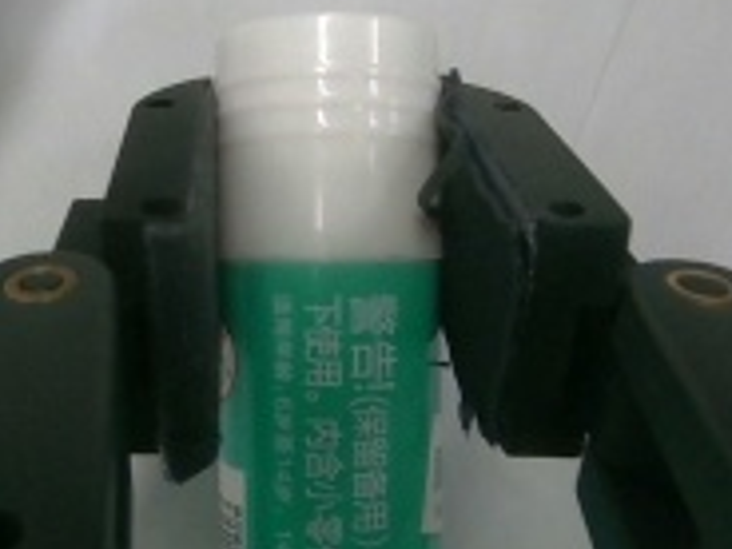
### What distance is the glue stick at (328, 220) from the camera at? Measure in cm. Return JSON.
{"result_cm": 8.7}

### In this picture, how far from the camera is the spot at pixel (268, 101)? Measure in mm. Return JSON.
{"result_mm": 91}

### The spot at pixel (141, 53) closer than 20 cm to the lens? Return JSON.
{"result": true}

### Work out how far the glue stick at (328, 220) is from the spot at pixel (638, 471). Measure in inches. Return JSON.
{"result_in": 1.4}

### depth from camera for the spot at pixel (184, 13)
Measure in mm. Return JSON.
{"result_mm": 128}

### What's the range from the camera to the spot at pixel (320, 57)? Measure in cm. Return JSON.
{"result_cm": 9.1}

